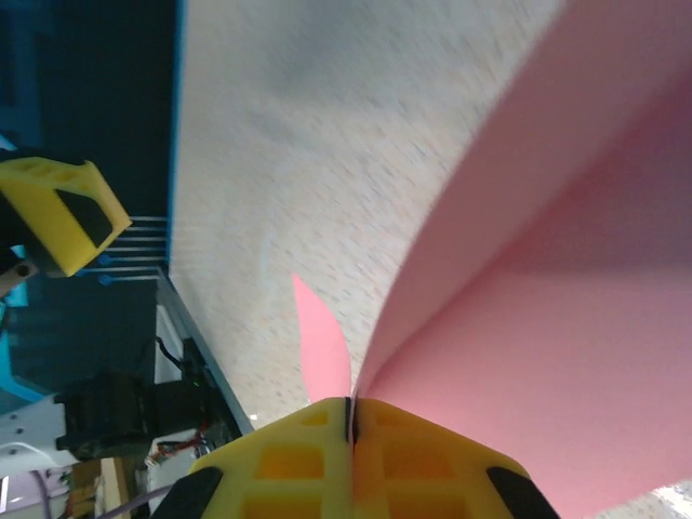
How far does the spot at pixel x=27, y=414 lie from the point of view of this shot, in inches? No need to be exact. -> 16 inches
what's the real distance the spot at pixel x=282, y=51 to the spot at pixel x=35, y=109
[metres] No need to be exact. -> 0.46 metres
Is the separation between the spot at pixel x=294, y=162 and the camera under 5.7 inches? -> No
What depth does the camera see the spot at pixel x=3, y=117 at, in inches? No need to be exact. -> 22 inches
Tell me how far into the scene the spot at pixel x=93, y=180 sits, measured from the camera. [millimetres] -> 183 millimetres
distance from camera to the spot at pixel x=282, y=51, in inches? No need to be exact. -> 13 inches
